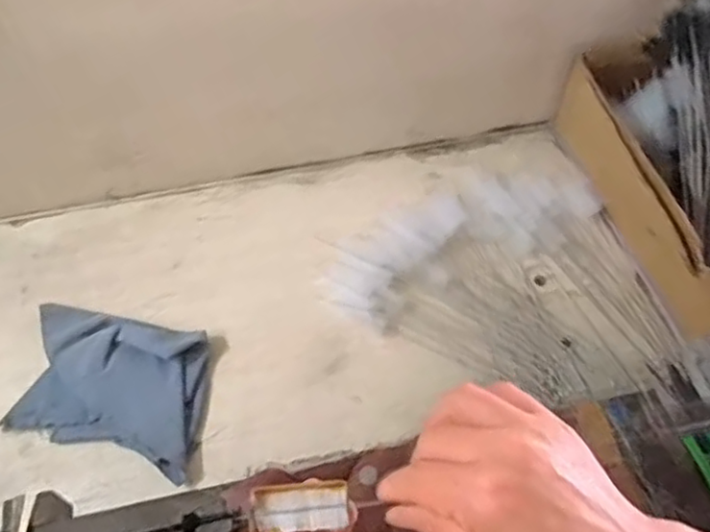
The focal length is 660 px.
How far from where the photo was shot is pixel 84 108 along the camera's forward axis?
1.833 ft

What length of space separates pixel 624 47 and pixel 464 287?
26.8 cm

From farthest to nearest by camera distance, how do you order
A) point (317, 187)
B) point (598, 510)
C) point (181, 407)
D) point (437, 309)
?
point (317, 187)
point (437, 309)
point (181, 407)
point (598, 510)

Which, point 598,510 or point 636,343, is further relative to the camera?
point 636,343

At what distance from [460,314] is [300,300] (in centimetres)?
13.9

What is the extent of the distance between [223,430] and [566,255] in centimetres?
33.4

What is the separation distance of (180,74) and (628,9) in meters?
0.407

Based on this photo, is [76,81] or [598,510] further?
[76,81]

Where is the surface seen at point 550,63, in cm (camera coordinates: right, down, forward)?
(18.8, -19.6, 64.2)

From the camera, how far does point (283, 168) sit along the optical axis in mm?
657

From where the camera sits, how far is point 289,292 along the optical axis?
583mm

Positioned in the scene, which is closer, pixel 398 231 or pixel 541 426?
pixel 541 426

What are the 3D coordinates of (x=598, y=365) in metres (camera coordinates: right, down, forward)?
(0.197, 0.081, 0.543)

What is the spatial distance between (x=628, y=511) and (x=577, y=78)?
0.441 metres

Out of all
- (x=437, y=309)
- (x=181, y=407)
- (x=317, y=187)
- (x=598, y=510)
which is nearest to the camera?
(x=598, y=510)

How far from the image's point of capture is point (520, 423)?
0.971ft

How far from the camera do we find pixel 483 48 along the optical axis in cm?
63.7

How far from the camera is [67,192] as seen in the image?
63.1 cm

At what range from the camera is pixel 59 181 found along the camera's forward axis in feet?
2.029

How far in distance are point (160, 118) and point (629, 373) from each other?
453 millimetres

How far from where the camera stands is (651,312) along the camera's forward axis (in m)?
0.572

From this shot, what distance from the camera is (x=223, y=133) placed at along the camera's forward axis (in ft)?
2.022

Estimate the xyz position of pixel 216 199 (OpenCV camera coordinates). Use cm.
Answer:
(-13.7, -6.6, 65.4)
